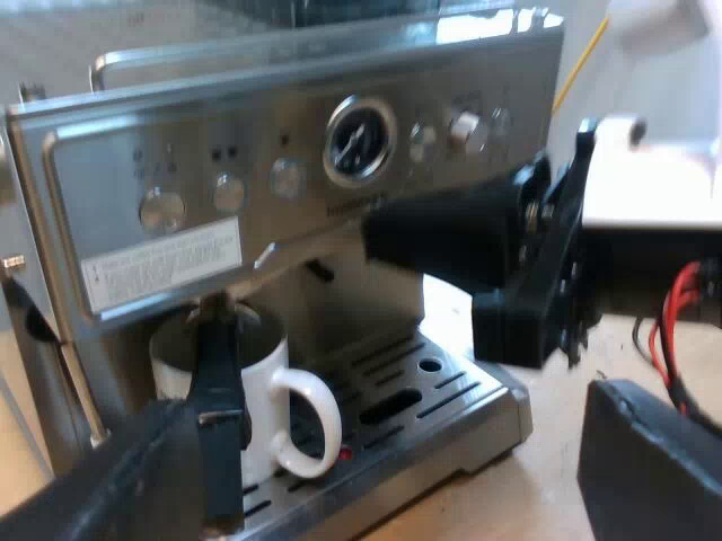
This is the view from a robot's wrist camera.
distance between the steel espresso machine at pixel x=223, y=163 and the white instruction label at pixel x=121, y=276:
0.063 m.
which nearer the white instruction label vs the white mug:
The white instruction label.
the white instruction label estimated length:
0.068 m.
